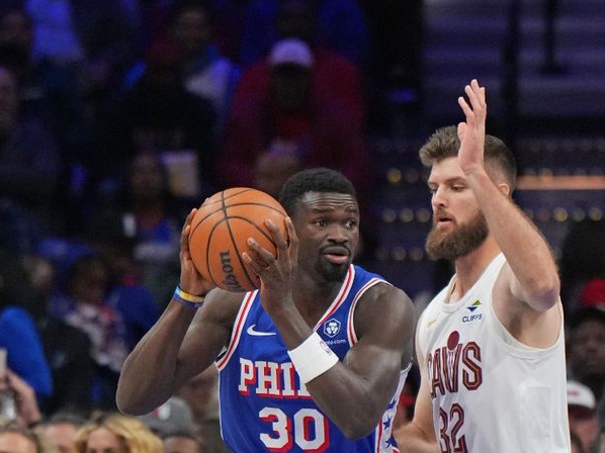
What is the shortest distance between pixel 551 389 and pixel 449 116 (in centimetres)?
1421

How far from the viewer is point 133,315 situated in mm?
20106

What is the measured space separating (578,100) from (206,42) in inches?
139

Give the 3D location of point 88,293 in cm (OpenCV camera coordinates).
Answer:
(-134, 42, 2003)

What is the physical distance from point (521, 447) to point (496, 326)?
414 millimetres

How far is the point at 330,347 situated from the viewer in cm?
1029

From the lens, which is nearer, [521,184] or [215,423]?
[215,423]

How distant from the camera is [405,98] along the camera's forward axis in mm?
24836

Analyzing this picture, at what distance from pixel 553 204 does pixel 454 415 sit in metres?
12.8

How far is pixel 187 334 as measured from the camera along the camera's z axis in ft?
34.5

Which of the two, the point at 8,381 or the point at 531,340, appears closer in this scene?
the point at 531,340

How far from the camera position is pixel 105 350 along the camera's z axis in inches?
760

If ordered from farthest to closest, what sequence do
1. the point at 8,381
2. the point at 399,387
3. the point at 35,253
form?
the point at 35,253, the point at 8,381, the point at 399,387

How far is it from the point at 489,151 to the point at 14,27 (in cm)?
1257

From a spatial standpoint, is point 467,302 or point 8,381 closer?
point 467,302

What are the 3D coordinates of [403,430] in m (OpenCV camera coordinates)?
(0.37, 0.74, 11.64)

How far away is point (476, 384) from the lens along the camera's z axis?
1069 centimetres

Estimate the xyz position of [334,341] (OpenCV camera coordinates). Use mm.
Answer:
(103, 370, 10318)

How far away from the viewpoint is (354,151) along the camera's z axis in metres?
21.6

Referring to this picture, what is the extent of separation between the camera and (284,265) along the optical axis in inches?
376

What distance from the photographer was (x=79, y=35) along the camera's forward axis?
78.9ft

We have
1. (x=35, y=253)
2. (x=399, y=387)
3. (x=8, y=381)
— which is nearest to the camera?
(x=399, y=387)

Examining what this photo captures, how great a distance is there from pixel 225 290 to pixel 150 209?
1111 cm
